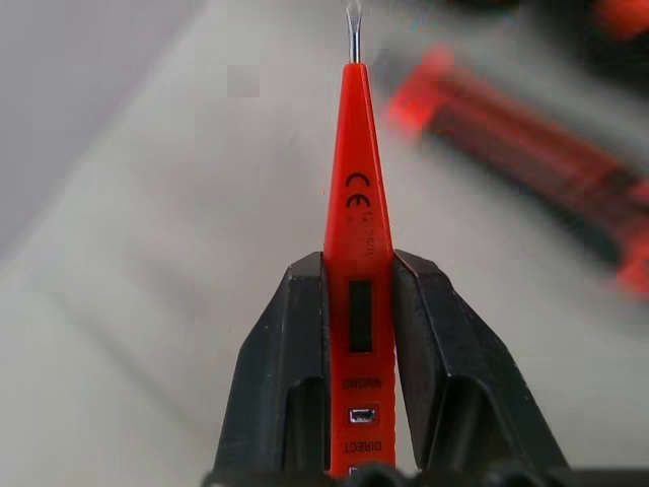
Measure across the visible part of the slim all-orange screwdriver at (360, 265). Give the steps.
Physical size: about 1.5 cm
Endpoints: (325, 266), (391, 265)
Size in pixels = sqrt((391 - 325)^2 + (266 - 265)^2) = 66 px
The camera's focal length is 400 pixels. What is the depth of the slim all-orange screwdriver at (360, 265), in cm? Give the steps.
Distance = focal length * physical size / size in pixels = 400 * 1.5 / 66 = 9.1 cm
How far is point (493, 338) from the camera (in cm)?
6.7
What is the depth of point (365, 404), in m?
0.09
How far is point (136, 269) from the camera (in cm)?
17.5
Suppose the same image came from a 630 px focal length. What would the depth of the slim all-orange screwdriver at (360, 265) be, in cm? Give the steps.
Distance = focal length * physical size / size in pixels = 630 * 1.5 / 66 = 14.3 cm
